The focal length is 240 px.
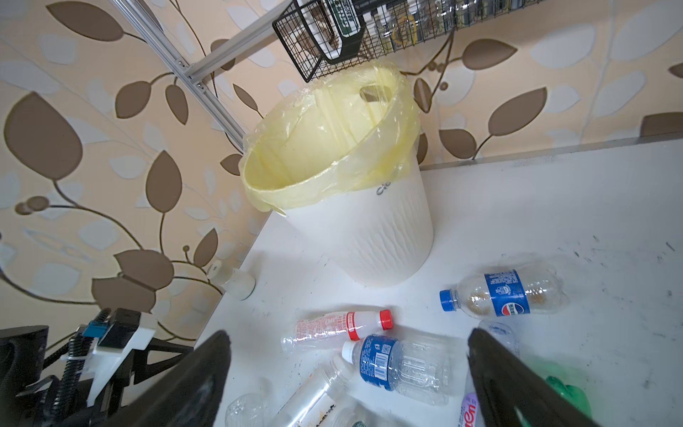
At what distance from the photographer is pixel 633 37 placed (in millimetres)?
355

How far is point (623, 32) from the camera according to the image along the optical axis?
355 millimetres

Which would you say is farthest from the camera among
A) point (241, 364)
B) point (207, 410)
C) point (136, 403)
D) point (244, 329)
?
point (244, 329)

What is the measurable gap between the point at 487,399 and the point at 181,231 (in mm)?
779

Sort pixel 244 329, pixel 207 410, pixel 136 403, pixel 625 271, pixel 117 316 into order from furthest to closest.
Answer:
pixel 244 329, pixel 625 271, pixel 117 316, pixel 207 410, pixel 136 403

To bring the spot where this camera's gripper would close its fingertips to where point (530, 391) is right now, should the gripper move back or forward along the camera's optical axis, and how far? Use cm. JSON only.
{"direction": "back", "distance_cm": 3.2}

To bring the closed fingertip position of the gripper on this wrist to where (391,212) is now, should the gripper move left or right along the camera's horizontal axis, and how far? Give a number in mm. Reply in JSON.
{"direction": "right", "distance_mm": 60}

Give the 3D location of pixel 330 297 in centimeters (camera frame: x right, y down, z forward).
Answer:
(-4.2, 18.4, 52.0)

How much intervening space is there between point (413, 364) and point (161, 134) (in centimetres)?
76.4

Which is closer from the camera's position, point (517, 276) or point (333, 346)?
point (517, 276)

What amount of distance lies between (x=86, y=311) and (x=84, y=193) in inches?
9.30

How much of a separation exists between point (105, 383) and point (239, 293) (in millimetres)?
337

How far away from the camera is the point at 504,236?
16.92 inches

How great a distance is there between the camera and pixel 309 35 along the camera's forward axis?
34.8cm

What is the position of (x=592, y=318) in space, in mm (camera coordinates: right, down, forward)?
(319, 138, 315)

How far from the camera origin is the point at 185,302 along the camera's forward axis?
2.185 feet

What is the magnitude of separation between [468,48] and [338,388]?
0.585 m

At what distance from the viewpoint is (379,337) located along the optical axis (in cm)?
37.2

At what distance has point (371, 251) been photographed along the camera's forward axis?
14.91 inches

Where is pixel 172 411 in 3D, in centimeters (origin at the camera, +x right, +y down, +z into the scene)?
(-5.1, 5.4, 6.8)

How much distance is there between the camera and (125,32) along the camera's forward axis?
57.9 cm

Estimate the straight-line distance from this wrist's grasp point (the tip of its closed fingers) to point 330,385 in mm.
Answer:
347

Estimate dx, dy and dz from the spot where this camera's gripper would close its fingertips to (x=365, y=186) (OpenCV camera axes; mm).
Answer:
(20, -74, 195)

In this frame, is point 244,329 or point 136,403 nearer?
point 136,403

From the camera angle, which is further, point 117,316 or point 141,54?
point 141,54

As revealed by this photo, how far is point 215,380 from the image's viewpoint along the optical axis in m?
0.087

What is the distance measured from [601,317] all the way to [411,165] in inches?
12.15
